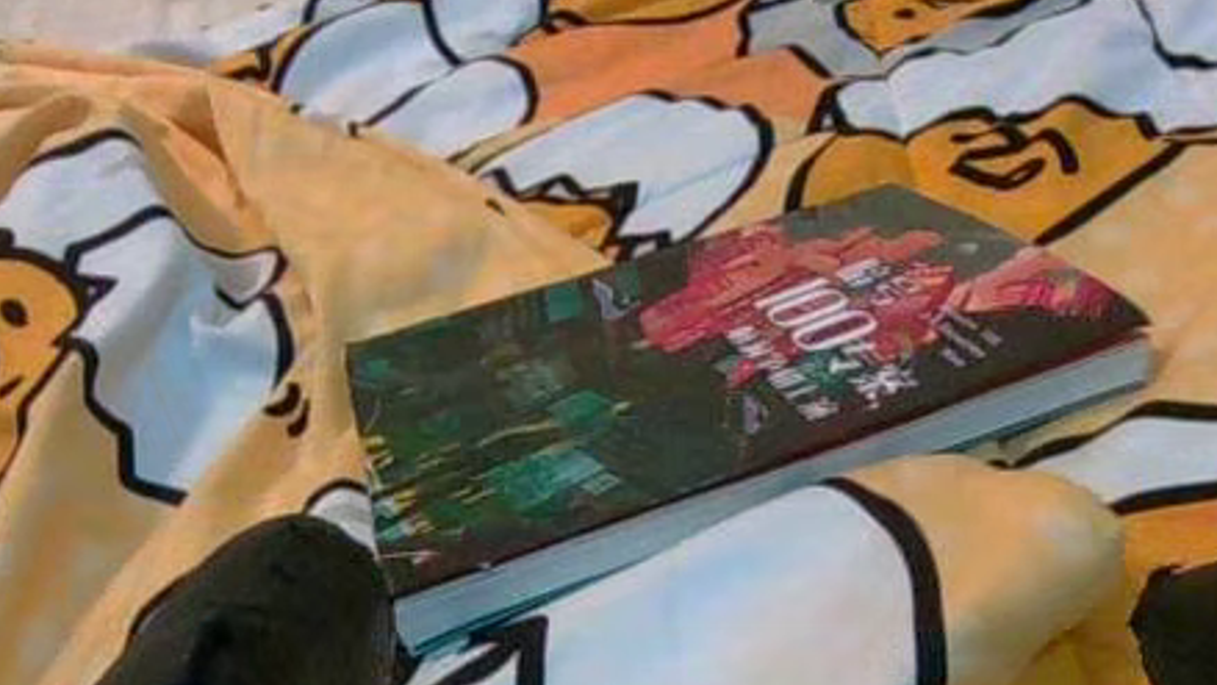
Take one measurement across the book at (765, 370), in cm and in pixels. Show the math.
Physical span ~ 19.6 cm
Edge pixels: (376, 500), (1070, 269)
Apparent span = sqrt((1070 - 376)**2 + (500 - 269)**2) = 731 px
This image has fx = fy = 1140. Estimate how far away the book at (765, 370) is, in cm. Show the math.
Depth = focal length * physical span / apparent span = 1140 * 19.6 / 731 = 30.6 cm
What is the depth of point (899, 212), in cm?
37.1
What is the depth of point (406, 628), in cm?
25.5
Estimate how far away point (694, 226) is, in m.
0.406
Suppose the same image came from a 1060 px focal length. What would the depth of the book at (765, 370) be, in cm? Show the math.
Depth = focal length * physical span / apparent span = 1060 * 19.6 / 731 = 28.4 cm
